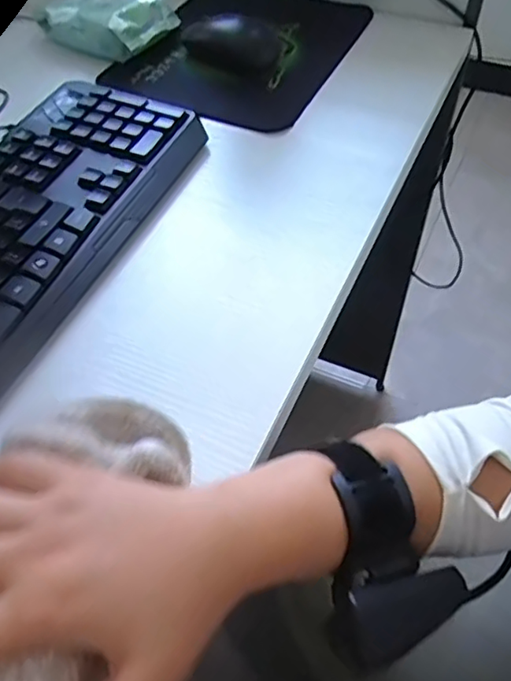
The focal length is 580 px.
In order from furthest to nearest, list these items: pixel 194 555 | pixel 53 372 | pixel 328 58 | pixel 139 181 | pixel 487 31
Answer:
pixel 487 31
pixel 328 58
pixel 139 181
pixel 53 372
pixel 194 555

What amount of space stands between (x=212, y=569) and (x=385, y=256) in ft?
3.171

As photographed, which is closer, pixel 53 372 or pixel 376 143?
pixel 53 372

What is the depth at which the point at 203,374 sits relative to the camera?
0.410 meters

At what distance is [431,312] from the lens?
128.2cm

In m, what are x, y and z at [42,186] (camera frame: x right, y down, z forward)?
(-0.161, -0.117, 0.441)

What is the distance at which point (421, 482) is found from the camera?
0.279 meters

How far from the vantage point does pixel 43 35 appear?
0.608 metres

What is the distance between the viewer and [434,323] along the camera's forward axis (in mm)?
1272

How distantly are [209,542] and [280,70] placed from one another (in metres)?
0.479

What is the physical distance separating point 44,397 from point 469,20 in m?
0.560

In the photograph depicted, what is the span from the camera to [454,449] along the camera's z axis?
11.55 inches

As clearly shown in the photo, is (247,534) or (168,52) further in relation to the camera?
(168,52)

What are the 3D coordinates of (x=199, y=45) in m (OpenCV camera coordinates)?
(-0.056, -0.296, 0.581)

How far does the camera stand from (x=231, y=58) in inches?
22.26

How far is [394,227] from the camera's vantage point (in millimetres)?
1088

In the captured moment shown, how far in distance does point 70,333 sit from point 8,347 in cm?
4.0

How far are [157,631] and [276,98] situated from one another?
46.5 centimetres

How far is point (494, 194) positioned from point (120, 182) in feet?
4.260

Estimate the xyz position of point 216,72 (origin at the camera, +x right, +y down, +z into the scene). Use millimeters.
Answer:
(-38, -261, 564)

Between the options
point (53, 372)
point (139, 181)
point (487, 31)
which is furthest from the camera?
point (487, 31)

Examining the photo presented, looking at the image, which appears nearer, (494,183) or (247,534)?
(247,534)

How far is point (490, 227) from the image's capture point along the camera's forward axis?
148.4 cm
